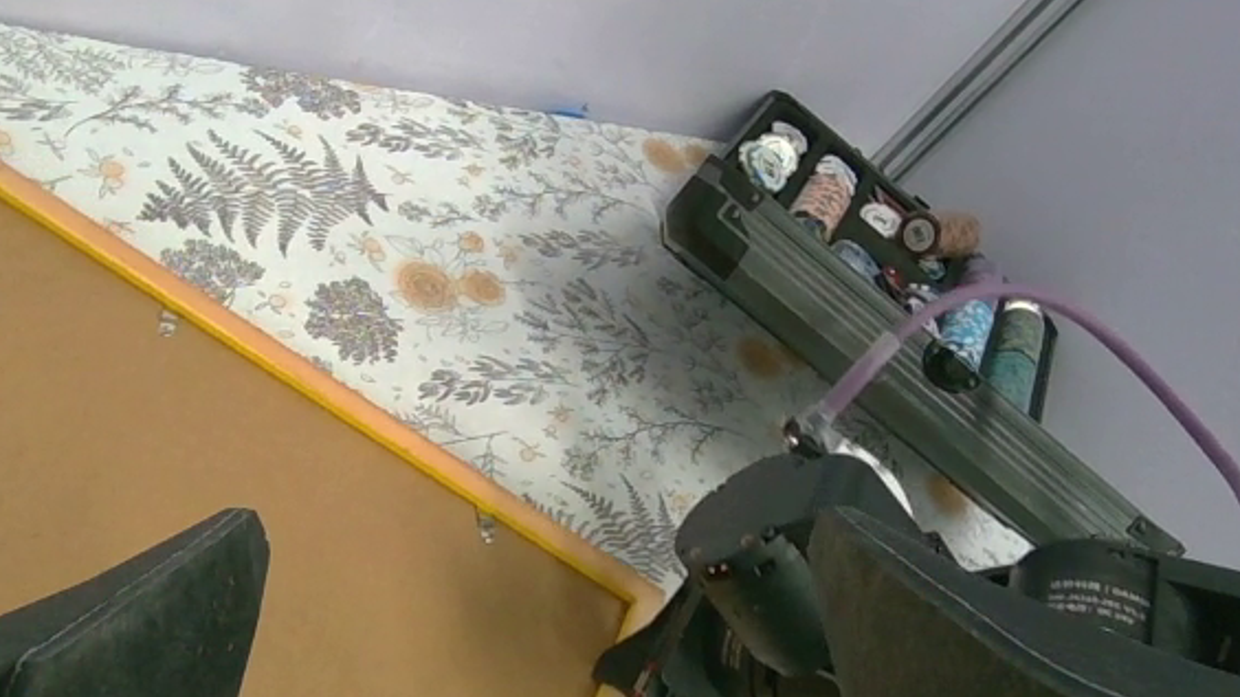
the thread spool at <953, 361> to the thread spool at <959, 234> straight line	13.7 inches
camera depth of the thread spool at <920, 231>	31.3 inches
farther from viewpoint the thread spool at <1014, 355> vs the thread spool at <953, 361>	the thread spool at <1014, 355>
